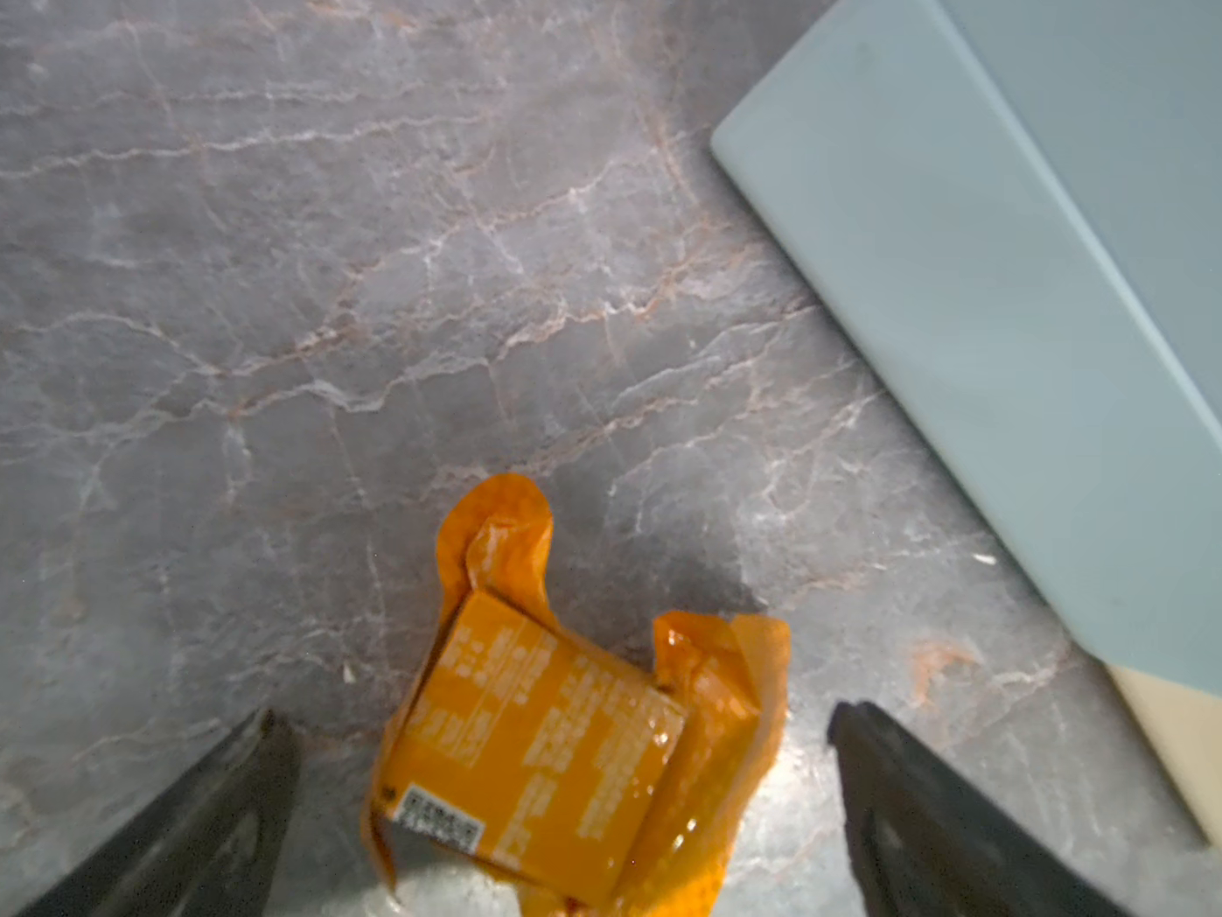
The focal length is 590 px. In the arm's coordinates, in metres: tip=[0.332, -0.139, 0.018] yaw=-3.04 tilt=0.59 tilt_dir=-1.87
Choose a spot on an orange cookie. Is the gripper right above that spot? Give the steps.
Orange cookie: pixel (546, 741)
Going straight down, the gripper lands at: (563, 729)
Offset right in the picture: about -0.004 m
Offset up in the picture: about 0.000 m
Picture right, in the arm's axes = (cos(yaw), sin(yaw)) = (cos(-3.04), sin(-3.04)) = (-0.995, -0.101)
Picture up, in the arm's axes = (-sin(yaw), cos(yaw)) = (0.101, -0.995)
Move = offset right * picture right + offset up * picture up = -0.004 * (-0.995, -0.101) + 0.000 * (0.101, -0.995) = (0.004, 0.000) m
Goal = tip + move = (0.332, -0.139) + (0.004, 0.000) = (0.336, -0.139) m
Distance to move = sqrt(0.004^2 + 0.000^2) = 0.004 m
Lined up (within 0.02 m)? 0.004 < 0.02, so yes
